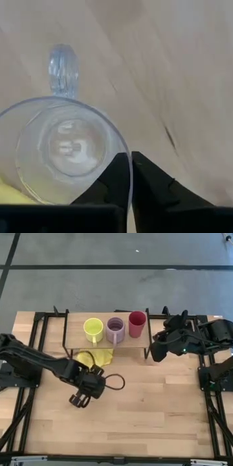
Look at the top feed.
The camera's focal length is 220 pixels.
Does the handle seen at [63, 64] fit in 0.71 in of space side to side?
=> No
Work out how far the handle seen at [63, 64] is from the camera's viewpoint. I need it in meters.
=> 0.239
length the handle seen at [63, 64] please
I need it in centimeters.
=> 5.7
